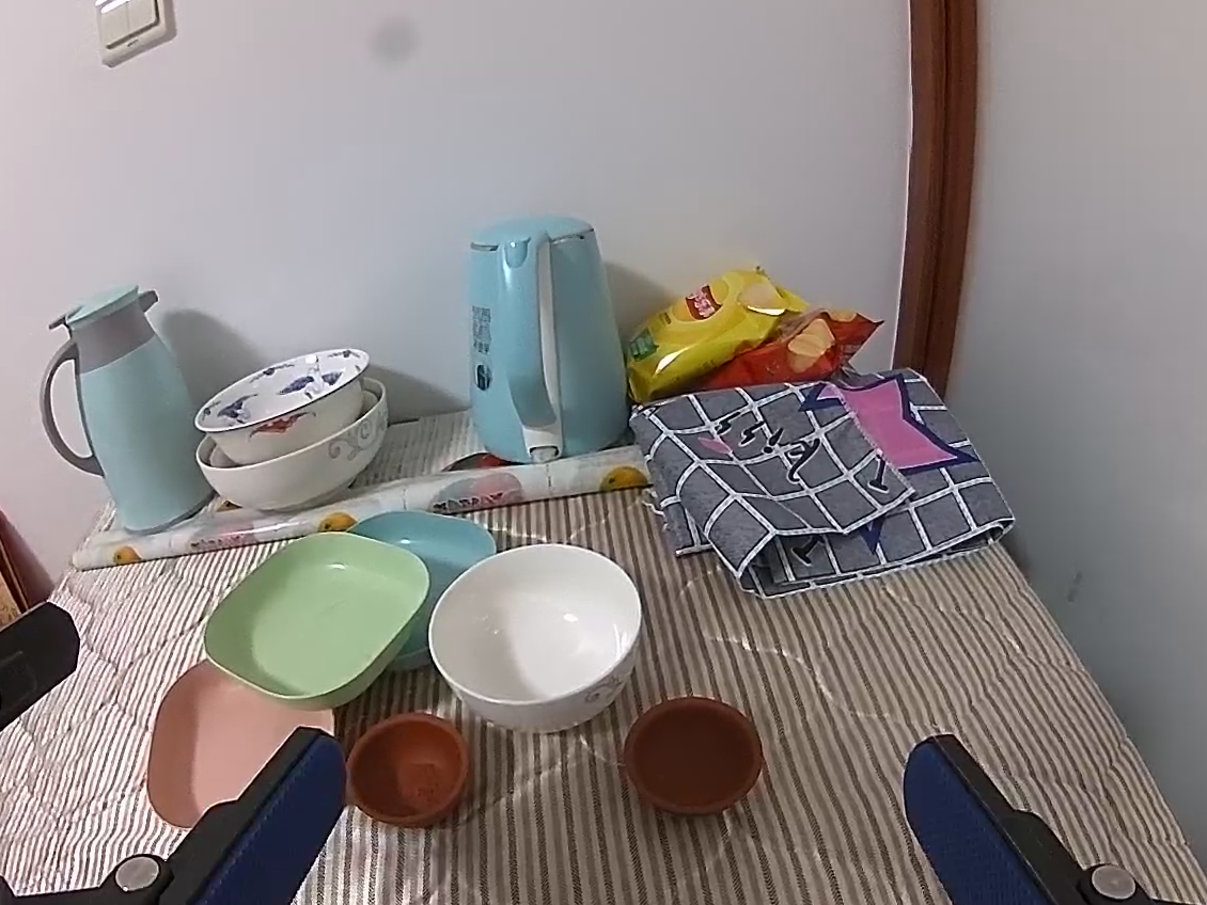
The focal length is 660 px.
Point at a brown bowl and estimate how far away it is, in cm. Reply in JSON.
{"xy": [693, 752], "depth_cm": 34.6}
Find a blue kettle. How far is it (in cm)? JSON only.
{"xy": [545, 338], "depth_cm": 48.0}
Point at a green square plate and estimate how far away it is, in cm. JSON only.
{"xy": [319, 618], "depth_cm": 41.2}
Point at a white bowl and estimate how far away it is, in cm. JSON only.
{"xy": [533, 637], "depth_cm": 41.2}
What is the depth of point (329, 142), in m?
0.498
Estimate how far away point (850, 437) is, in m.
0.501
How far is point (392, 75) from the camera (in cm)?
47.1
